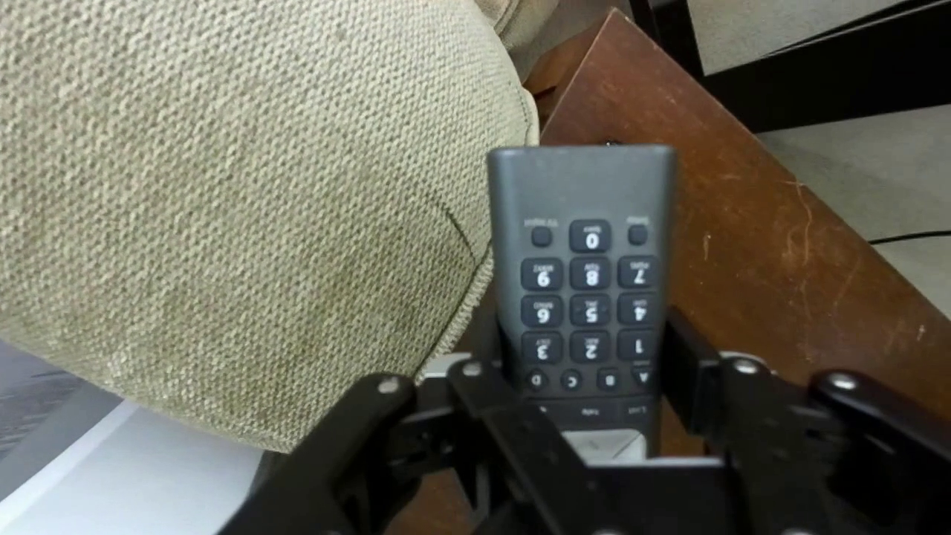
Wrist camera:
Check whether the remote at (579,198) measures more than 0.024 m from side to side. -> Yes.
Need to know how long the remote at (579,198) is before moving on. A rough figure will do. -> 0.08 m.
